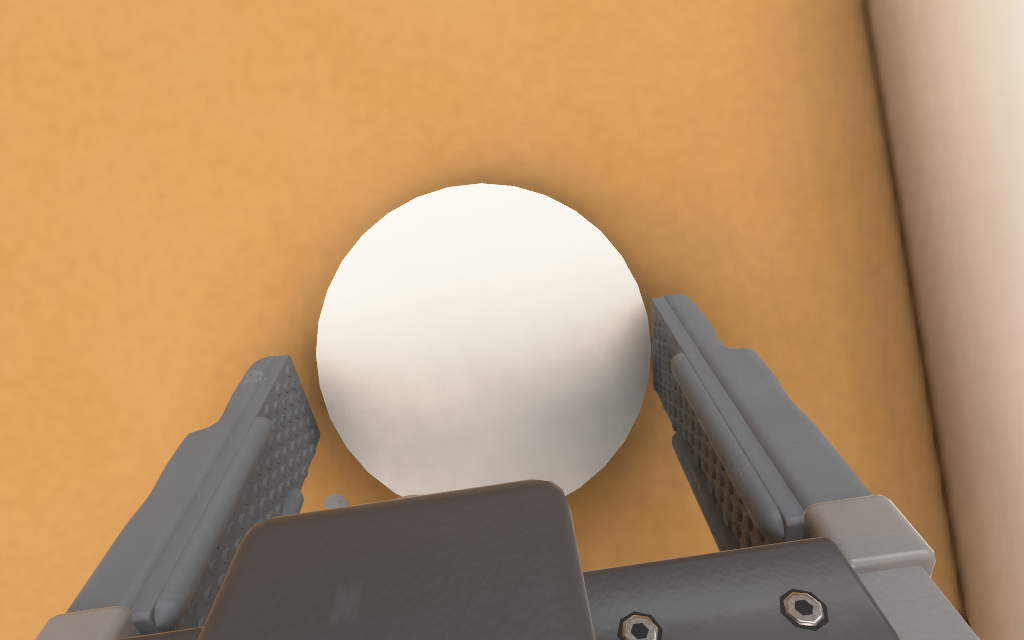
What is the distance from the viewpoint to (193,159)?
17.4 centimetres

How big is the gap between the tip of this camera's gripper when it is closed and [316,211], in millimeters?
71

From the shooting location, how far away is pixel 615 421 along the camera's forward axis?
0.15 metres

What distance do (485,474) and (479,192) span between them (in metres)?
0.07

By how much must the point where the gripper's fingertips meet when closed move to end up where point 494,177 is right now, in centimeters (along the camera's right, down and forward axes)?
(0.4, -5.7, 1.9)

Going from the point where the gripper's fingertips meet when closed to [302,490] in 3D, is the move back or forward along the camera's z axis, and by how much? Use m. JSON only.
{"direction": "forward", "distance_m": 0.019}

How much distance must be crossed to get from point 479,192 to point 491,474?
7.5cm

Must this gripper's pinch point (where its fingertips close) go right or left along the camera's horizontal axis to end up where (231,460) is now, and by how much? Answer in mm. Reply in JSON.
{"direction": "left", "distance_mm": 47}

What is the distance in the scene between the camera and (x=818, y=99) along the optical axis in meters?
0.18

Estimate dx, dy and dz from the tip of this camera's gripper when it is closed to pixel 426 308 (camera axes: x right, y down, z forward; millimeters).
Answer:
(-13, -16, -7)

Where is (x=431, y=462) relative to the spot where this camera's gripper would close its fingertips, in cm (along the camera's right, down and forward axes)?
(-1.2, 2.4, -0.4)

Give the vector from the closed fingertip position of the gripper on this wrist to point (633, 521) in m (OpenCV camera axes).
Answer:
(0.047, 0.049, 0.021)

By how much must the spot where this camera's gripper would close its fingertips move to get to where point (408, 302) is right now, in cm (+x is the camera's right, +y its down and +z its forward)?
(-1.8, -1.8, -0.7)

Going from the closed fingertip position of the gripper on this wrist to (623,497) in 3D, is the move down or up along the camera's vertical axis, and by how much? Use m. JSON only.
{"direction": "down", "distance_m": 0.042}

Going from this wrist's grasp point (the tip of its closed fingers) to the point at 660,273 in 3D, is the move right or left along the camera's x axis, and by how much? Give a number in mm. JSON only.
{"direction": "right", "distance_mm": 55}

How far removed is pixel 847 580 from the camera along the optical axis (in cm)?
6.4

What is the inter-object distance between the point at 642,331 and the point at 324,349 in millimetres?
85

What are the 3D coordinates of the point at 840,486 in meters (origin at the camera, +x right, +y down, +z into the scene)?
(0.050, 0.025, 0.087)

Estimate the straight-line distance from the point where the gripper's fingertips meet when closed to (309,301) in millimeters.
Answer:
59

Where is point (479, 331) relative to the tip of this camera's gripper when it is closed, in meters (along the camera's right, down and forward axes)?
(0.001, -0.010, -0.007)
